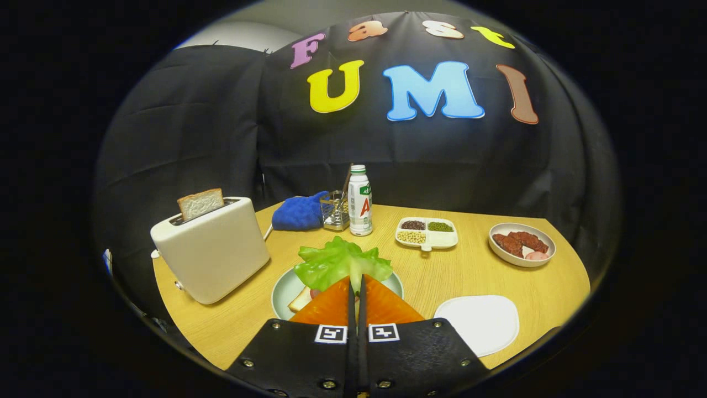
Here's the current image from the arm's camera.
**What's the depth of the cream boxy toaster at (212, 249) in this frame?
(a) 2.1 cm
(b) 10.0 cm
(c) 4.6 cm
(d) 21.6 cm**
(d) 21.6 cm

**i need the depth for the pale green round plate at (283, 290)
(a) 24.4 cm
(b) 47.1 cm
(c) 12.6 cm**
(a) 24.4 cm

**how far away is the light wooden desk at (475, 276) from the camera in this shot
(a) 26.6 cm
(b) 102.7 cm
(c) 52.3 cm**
(a) 26.6 cm

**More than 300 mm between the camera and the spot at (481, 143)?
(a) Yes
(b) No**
(a) Yes

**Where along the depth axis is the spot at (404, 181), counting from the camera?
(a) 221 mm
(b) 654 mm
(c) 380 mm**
(b) 654 mm

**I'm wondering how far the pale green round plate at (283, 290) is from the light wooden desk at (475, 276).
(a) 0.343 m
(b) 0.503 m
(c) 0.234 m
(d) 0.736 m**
(a) 0.343 m

